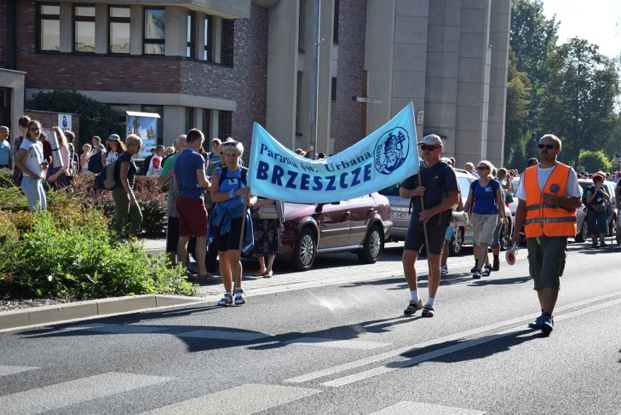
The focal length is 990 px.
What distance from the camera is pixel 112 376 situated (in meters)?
7.14

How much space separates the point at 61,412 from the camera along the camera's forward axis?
6.04 meters

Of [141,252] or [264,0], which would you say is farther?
[264,0]

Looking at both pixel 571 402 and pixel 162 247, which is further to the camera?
pixel 162 247

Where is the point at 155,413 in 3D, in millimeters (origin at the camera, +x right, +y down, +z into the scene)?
(-950, 1263, 6043)

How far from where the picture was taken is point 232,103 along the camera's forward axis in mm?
35312

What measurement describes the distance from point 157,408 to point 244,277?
825 centimetres

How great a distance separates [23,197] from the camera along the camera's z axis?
1494 cm

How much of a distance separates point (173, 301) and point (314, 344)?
3.01m

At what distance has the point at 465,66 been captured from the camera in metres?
56.3

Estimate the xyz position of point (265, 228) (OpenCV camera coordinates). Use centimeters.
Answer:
(-64, 31, 1410)

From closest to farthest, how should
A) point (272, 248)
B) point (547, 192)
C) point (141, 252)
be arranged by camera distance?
point (547, 192)
point (141, 252)
point (272, 248)

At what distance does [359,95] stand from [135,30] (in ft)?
51.3

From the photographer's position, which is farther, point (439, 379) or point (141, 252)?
point (141, 252)

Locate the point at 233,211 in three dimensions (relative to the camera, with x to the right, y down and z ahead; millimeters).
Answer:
(-868, 45, 11125)

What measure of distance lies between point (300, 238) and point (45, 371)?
26.8 ft

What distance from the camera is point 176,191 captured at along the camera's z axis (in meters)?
13.4

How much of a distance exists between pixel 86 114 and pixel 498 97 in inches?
1585

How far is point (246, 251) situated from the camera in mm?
11891

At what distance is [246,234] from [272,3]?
26.7 metres

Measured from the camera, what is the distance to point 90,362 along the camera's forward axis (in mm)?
7688

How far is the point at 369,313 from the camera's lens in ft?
36.4

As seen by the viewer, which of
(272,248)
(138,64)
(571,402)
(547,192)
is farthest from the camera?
(138,64)
